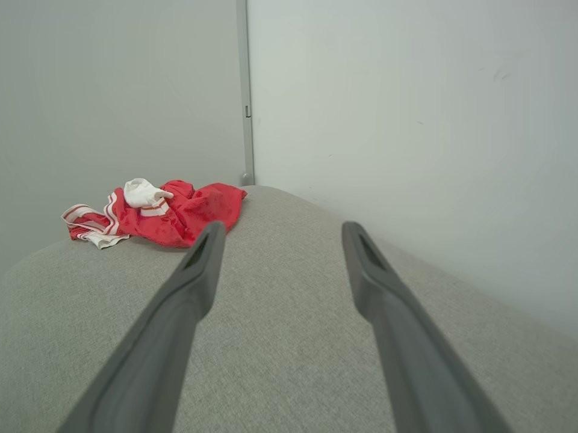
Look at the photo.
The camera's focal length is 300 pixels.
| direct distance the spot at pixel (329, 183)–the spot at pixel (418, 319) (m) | 0.717 |
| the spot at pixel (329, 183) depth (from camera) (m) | 0.774 |
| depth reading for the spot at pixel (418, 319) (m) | 0.070 |
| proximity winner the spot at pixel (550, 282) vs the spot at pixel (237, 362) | spot at pixel (237, 362) |
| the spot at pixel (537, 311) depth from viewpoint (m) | 0.490 |
